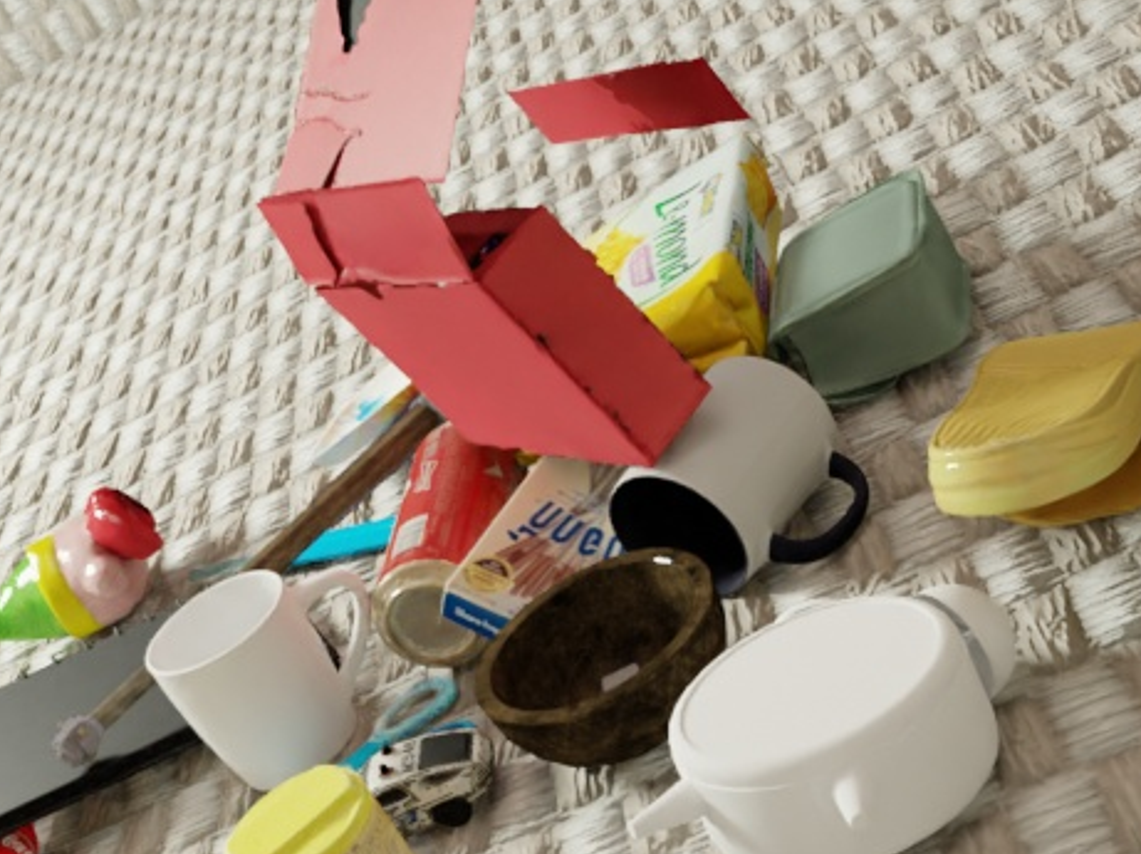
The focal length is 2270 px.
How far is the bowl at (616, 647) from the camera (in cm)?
104.1
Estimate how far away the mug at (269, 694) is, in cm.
117.5
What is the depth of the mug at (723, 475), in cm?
111.8
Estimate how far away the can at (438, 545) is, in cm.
122.9
